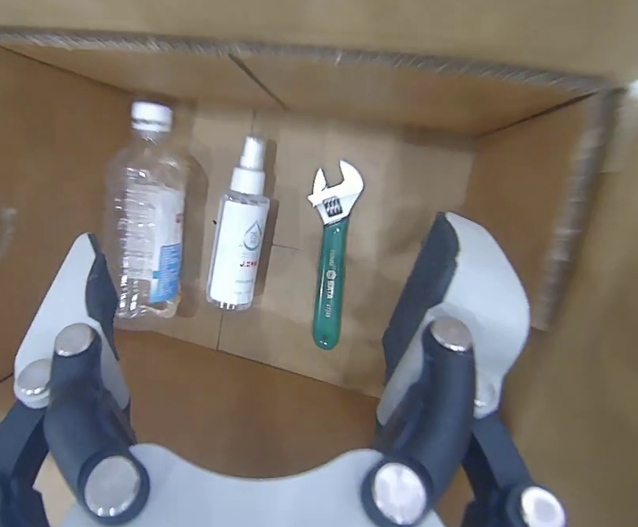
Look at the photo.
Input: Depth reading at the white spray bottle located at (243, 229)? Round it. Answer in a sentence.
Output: The depth of the white spray bottle located at (243, 229) is 29cm.
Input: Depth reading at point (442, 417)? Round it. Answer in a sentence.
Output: The depth of point (442, 417) is 8cm.
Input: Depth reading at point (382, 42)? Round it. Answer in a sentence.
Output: The depth of point (382, 42) is 14cm.
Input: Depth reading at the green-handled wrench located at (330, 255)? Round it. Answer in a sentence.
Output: The depth of the green-handled wrench located at (330, 255) is 31cm.
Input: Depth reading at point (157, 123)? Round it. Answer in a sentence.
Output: The depth of point (157, 123) is 27cm.
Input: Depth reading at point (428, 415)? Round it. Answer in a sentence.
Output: The depth of point (428, 415) is 8cm.
